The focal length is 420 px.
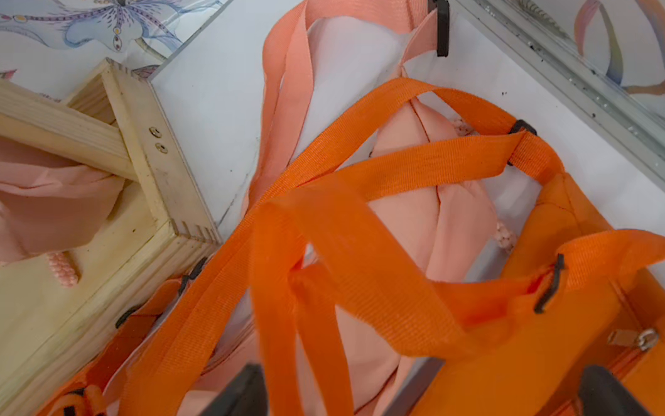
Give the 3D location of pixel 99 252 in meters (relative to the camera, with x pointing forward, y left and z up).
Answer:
(0.480, 0.220, -0.036)

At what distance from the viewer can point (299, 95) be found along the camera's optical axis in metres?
0.399

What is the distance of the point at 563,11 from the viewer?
297mm

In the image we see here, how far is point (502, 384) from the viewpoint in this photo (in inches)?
9.26

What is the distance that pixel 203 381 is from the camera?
1.029 ft

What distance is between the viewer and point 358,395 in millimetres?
245

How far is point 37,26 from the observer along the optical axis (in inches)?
19.59

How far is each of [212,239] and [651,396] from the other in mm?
335

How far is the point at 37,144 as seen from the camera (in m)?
0.368

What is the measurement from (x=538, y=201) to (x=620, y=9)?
0.133 metres

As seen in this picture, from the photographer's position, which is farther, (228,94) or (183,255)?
(228,94)

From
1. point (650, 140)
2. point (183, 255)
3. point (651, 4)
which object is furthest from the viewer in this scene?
point (183, 255)

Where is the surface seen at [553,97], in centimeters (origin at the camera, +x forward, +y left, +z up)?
(28.1, -16.4, 7.6)

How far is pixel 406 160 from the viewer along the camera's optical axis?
0.811ft

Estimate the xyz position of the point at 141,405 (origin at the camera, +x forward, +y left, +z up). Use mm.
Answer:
(296, 107, -106)

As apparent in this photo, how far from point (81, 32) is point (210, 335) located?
380mm

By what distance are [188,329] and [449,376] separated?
17.6cm

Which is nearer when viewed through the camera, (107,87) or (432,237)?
(432,237)

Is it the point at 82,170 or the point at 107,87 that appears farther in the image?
the point at 107,87

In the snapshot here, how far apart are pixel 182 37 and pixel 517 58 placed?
1.388 feet

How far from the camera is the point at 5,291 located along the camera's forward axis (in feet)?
1.763

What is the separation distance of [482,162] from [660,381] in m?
0.135

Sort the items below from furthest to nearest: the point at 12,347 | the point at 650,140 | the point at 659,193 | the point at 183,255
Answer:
the point at 12,347, the point at 183,255, the point at 650,140, the point at 659,193
